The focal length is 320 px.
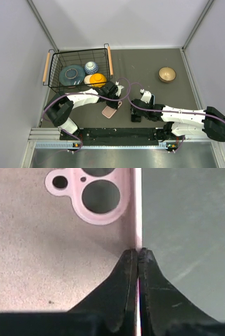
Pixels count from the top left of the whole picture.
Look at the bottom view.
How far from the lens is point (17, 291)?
0.160m

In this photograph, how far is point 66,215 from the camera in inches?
5.62

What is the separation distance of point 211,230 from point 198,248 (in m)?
0.013

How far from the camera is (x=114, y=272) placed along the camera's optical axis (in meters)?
0.112

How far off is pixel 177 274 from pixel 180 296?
4.16 inches

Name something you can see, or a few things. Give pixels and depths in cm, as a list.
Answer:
- pink phone case (16, 224): 14.1 cm

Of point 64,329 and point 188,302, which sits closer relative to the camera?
point 64,329

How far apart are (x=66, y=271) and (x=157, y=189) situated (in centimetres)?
6.0

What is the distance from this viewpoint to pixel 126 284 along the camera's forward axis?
0.331ft

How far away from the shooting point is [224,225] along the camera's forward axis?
0.607ft

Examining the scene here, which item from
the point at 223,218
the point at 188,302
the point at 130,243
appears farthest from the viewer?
the point at 223,218

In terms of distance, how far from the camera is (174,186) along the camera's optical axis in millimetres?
160

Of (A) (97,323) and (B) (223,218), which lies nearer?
(A) (97,323)

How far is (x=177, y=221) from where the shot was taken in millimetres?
172

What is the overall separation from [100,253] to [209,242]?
7.2 cm

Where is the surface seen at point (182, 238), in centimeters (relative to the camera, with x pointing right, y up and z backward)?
(4.0, 0.8, -17.9)

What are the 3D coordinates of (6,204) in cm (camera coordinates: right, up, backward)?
(-4.4, 2.0, -13.5)

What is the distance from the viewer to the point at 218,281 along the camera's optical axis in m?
0.209
